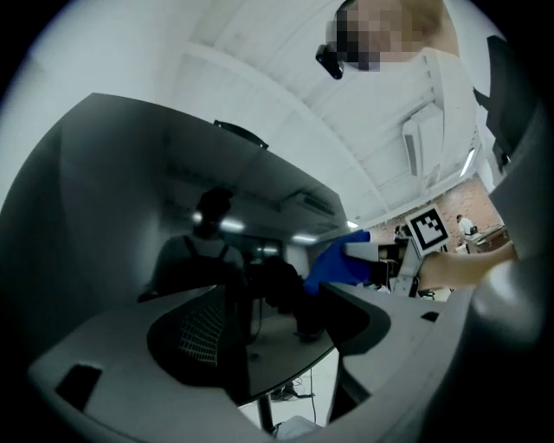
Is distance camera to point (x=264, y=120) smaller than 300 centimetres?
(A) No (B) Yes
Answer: B
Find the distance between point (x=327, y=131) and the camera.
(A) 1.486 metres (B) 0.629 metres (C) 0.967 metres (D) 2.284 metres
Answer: A
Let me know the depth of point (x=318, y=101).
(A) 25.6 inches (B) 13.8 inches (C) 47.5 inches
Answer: C
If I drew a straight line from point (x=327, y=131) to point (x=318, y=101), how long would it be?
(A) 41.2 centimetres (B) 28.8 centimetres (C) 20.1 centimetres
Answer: A
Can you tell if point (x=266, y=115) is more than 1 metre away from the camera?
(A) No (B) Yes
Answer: B
